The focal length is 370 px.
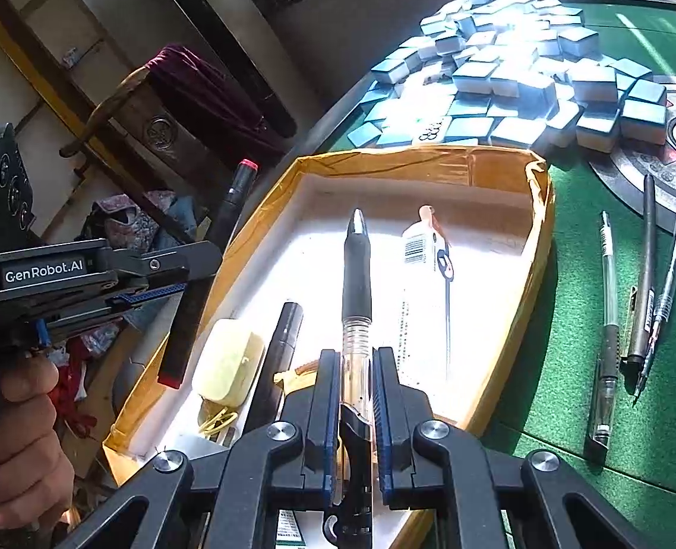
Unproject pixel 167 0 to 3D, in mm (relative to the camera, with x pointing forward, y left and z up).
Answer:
(1200, 806, 1259)

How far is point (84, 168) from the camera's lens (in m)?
1.433

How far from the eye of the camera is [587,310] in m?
0.171

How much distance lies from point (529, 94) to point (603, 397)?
0.251 metres

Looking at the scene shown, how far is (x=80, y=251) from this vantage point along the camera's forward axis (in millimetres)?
117

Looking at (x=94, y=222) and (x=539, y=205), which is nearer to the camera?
(x=539, y=205)

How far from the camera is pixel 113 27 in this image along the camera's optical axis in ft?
3.859

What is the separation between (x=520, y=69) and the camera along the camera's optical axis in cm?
26.7

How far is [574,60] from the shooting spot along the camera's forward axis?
272 millimetres

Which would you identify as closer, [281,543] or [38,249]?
[38,249]

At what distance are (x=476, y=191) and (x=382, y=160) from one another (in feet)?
0.261

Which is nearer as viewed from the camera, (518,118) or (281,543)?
(281,543)

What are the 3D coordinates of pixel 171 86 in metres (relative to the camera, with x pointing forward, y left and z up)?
(0.864, 0.479, 0.532)

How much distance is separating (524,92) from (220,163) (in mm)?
956

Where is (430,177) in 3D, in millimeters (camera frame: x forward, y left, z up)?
(256, -68, 71)

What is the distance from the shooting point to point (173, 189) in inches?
63.92

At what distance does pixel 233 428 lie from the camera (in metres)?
0.224

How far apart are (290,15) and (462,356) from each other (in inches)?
74.59

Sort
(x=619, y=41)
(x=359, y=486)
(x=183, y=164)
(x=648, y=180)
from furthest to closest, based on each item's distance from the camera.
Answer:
1. (x=183, y=164)
2. (x=619, y=41)
3. (x=648, y=180)
4. (x=359, y=486)

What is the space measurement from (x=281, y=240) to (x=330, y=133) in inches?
6.94

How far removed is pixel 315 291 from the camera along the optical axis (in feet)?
0.902

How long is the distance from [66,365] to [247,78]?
1621 mm

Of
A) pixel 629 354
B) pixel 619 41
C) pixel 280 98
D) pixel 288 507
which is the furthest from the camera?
pixel 280 98
